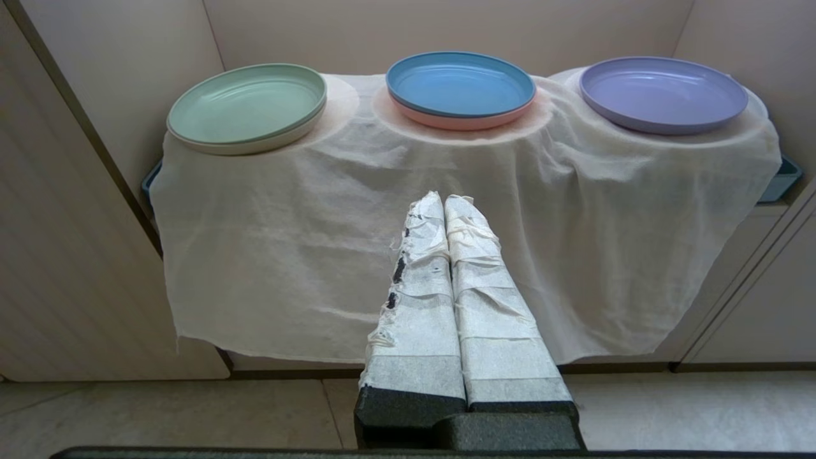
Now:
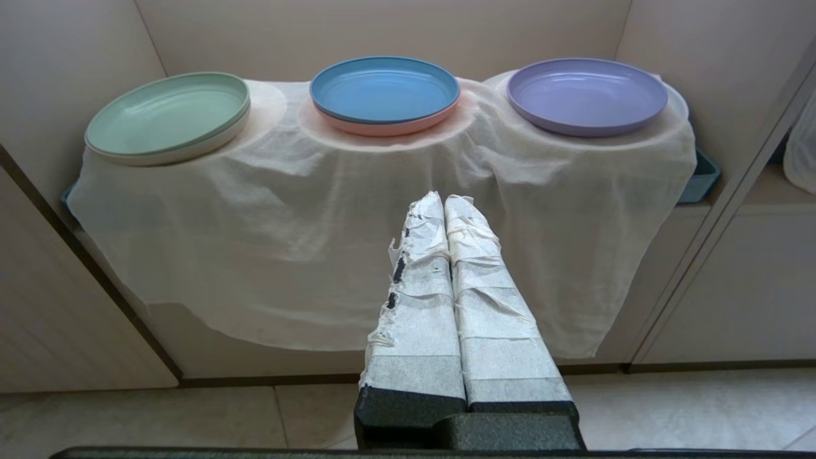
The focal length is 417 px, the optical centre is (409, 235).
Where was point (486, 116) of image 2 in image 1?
[562, 113]
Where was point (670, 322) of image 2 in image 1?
[728, 322]
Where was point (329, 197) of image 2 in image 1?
[413, 190]
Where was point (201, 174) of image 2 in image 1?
[285, 164]
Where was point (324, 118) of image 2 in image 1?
[402, 112]
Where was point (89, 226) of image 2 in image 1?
[169, 214]
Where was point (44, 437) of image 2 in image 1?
[97, 424]
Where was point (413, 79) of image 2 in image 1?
[483, 74]
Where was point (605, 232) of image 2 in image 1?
[682, 230]
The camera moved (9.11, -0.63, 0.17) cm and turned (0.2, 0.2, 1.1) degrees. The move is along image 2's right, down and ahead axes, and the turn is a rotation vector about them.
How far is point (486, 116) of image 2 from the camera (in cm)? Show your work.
Match in image 1: (562, 113)
Lens distortion: small
With the camera's turn undone = (562, 113) rotated by (-0.2, -0.2, -1.1) degrees = (558, 112)
Disparity in x = 558 - 486 = 72 px
Pixels from centre = 558 - 409 = 149 px
Depth = (focal length * move right - pixels from centre * move ahead) / disparity = (417 * 9.11 - 149 * 0.17) / 72 = (3798.87 - 25.33) / 72 = 3773.54 / 72 = 52.4 cm
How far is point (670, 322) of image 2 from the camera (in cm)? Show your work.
Match in image 1: (728, 322)
Lens distortion: small
With the camera's turn undone = (728, 322) rotated by (-0.2, -0.2, -1.1) degrees = (728, 317)
Disparity in x = 728 - 670 = 58 px
Pixels from centre = 728 - 409 = 319 px
Depth = (focal length * move right - pixels from centre * move ahead) / disparity = (417 * 9.11 - 319 * 0.17) / 58 = (3798.87 - 54.23) / 58 = 3744.64 / 58 = 64.6 cm
